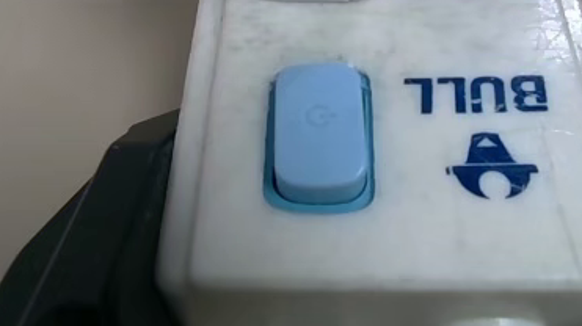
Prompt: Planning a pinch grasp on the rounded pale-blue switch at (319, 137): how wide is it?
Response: 0.4 inches

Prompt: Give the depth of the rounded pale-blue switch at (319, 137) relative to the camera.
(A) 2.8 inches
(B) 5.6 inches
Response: A

